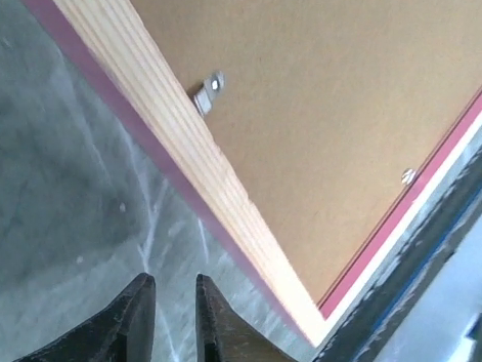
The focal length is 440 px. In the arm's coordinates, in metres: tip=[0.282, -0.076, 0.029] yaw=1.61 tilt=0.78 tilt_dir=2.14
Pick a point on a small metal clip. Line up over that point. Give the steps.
Small metal clip: pixel (210, 90)
Where the gripper would land: (133, 250)
Error right in the picture: about 0.026 m
Error up in the picture: about 0.057 m
Picture right, in the arm's axes = (cos(yaw), sin(yaw)) = (cos(1.61), sin(1.61)) = (-0.039, 0.999)
Picture up, in the arm's axes = (-sin(yaw), cos(yaw)) = (-0.999, -0.039)
Move = error right * picture right + error up * picture up = 0.026 * (-0.039, 0.999) + 0.057 * (-0.999, -0.039) = (-0.058, 0.024) m
New position = tip + move = (0.282, -0.076) + (-0.058, 0.024) = (0.224, -0.052) m
Length of the move = sqrt((-0.058)^2 + 0.024^2) = 0.063 m
Already lined up (within 0.02 m)? 0.063 >= 0.02, so no
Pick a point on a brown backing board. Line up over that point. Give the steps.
Brown backing board: pixel (357, 62)
Where the gripper would land: (133, 250)
Error right in the picture: about 0.113 m
Error up in the picture: about 0.058 m
Picture right, in the arm's axes = (cos(yaw), sin(yaw)) = (cos(1.61), sin(1.61)) = (-0.039, 0.999)
Picture up, in the arm's axes = (-sin(yaw), cos(yaw)) = (-0.999, -0.039)
Move = error right * picture right + error up * picture up = 0.113 * (-0.039, 0.999) + 0.058 * (-0.999, -0.039) = (-0.062, 0.111) m
New position = tip + move = (0.282, -0.076) + (-0.062, 0.111) = (0.220, 0.035) m
Length of the move = sqrt((-0.062)^2 + 0.111^2) = 0.127 m
Already lined up (within 0.02 m)? 0.127 >= 0.02, so no
